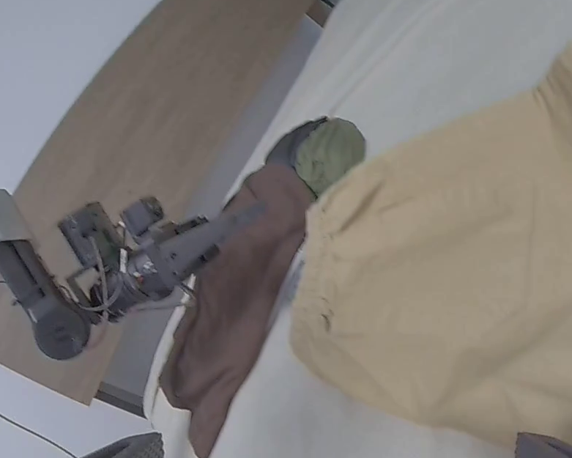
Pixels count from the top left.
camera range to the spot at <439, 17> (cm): 49.0
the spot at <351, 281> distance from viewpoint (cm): 28.9
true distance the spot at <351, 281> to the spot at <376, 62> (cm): 45.9
